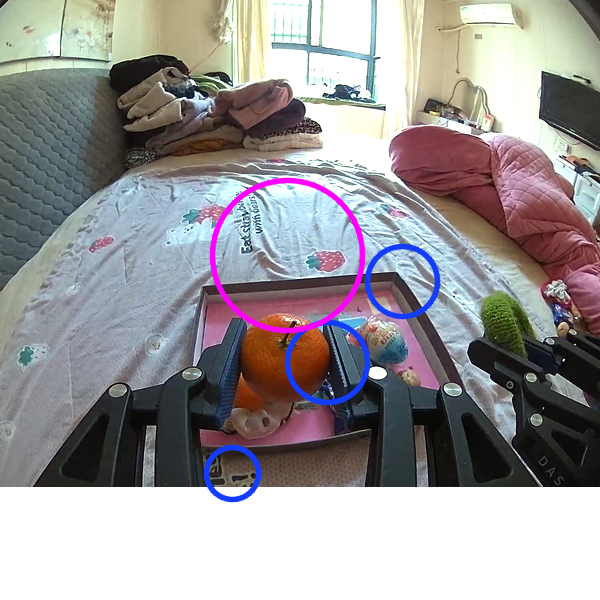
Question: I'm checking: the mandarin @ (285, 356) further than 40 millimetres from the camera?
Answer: Yep

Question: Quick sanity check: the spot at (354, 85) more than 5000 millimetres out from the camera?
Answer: Nope

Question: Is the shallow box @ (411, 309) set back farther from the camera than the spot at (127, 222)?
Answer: Nope

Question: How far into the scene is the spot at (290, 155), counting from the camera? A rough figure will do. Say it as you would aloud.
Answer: One thousand thirty-five millimetres

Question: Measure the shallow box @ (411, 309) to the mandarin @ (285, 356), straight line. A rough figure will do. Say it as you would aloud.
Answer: Three hundred eleven millimetres

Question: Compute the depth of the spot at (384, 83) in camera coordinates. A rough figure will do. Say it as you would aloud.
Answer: Two thousand six hundred twenty-seven millimetres

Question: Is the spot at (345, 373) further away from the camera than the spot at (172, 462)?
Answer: Yep

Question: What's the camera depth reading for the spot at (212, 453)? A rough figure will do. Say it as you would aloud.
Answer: One hundred seventy-three millimetres

